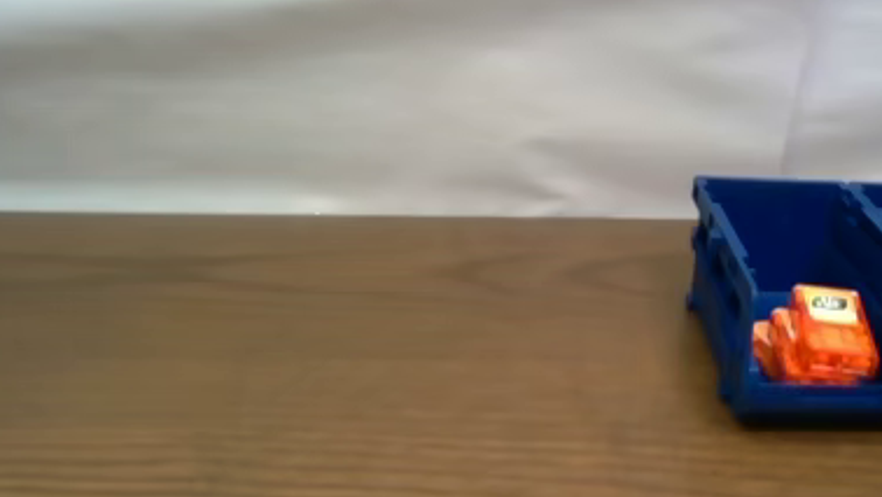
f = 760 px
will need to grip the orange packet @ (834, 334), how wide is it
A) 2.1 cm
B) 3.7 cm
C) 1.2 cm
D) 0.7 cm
B
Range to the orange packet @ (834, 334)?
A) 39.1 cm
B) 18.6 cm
A
